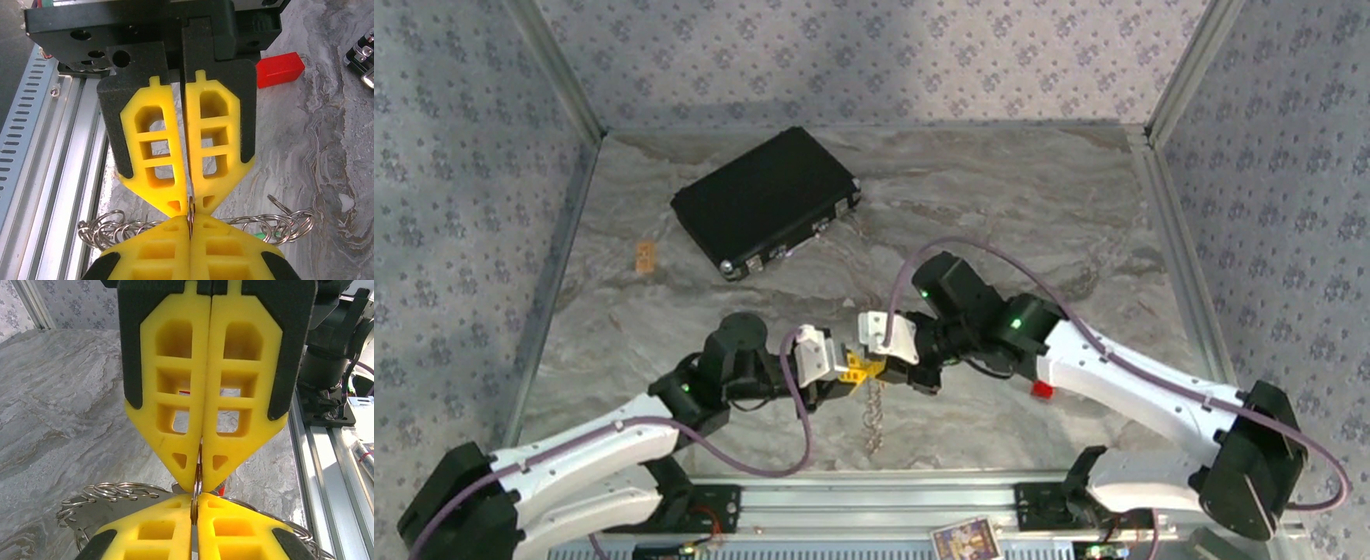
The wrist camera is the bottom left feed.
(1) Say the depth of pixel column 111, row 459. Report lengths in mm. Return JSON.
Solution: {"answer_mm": 312}
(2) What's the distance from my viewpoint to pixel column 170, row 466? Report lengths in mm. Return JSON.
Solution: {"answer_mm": 81}
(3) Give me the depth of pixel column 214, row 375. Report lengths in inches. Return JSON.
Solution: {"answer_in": 2.7}
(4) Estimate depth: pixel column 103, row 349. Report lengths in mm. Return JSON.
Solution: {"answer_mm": 550}
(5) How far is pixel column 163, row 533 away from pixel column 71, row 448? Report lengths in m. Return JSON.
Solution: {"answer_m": 0.305}
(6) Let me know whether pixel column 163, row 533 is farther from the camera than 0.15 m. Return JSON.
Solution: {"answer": false}
